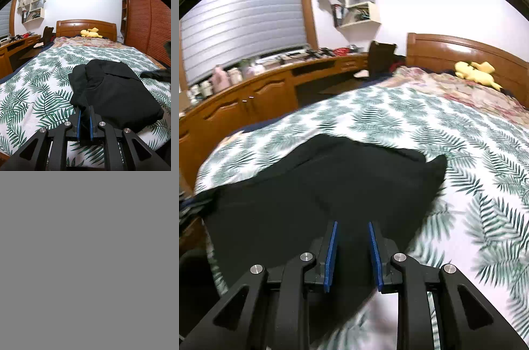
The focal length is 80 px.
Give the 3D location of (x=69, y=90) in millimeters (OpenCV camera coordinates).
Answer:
(-49, 15, 246)

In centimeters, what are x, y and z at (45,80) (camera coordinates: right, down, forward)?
(-15.1, -2.2, 28.7)

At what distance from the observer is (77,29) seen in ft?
4.658

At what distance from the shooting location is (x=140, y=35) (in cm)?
91.3

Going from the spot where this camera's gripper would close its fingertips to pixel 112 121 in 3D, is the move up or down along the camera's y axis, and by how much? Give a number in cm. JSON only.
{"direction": "down", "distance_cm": 2.2}

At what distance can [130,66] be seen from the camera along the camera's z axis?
462 mm

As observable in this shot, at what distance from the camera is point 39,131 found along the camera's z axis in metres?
0.059

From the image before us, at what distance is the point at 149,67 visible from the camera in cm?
49.8

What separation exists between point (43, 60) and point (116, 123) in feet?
1.819

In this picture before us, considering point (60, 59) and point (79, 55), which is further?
point (79, 55)

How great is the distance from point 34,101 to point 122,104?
22.0cm

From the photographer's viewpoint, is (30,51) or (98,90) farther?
(30,51)

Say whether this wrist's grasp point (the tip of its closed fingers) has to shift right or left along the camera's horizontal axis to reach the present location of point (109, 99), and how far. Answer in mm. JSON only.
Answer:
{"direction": "right", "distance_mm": 47}

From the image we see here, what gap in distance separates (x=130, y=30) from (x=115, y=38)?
0.487 metres

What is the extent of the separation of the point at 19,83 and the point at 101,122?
353 millimetres

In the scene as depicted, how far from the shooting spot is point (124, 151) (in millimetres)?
48

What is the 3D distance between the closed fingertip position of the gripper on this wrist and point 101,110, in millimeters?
30

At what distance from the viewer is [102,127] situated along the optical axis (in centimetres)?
7.1

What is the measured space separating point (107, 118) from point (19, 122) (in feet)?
0.652

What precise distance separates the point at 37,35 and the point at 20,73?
4.991 ft

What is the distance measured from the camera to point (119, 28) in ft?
4.902

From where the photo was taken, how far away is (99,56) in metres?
0.567

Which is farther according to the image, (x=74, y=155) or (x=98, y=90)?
(x=98, y=90)

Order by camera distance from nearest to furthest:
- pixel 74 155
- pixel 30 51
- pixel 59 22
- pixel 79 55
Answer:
pixel 74 155 → pixel 79 55 → pixel 30 51 → pixel 59 22

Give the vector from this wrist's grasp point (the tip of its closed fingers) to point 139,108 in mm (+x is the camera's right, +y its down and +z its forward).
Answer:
(106, 3, 2)

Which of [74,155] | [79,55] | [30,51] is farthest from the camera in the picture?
[30,51]

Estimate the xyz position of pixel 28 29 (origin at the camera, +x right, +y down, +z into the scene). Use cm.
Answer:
(-132.4, -132.8, 123.2)
